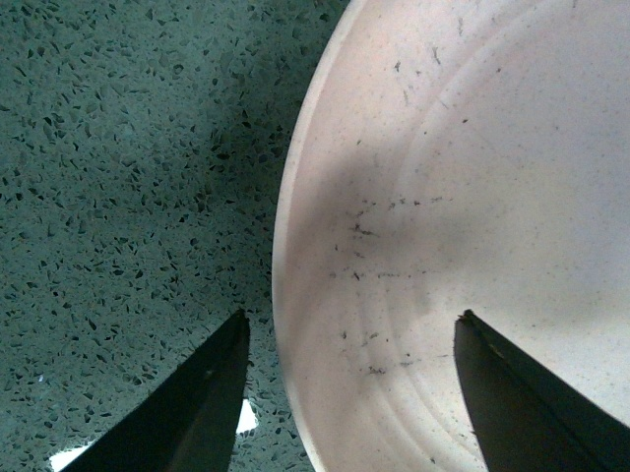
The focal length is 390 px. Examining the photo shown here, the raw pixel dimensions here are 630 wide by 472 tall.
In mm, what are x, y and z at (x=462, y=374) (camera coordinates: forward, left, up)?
(97, -37, -33)

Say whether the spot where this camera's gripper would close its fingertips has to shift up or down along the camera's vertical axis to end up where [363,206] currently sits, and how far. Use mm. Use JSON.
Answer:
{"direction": "up", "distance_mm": 31}

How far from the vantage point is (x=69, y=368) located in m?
0.11

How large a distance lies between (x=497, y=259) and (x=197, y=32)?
10.4 centimetres

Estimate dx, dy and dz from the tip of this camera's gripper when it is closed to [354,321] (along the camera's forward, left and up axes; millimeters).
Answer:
(12, -3, -1)

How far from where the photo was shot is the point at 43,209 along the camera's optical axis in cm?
10.8

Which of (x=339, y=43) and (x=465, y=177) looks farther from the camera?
(x=465, y=177)

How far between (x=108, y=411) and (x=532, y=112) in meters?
0.15

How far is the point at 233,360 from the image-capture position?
83mm

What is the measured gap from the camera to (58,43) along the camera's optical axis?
0.10 m

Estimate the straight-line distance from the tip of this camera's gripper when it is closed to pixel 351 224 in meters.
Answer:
0.03

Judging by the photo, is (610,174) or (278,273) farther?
(610,174)

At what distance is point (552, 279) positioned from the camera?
11.4 centimetres

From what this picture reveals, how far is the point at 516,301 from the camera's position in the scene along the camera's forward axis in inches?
4.51

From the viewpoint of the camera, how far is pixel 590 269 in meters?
0.11

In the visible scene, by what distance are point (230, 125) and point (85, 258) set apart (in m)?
0.06

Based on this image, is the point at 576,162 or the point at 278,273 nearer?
the point at 278,273

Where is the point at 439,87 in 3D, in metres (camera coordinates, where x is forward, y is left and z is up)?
(0.104, -0.033, 0.041)

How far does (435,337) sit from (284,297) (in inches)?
2.09

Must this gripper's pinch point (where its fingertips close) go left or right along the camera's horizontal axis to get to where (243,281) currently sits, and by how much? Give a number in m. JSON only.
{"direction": "left", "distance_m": 0.029}

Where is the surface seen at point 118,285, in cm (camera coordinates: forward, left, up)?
(11.1, 5.6, -1.2)

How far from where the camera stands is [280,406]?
118 millimetres

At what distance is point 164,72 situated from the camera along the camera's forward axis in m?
0.10

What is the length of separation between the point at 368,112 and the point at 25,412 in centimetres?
13.0

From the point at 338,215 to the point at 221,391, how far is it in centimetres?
5.3
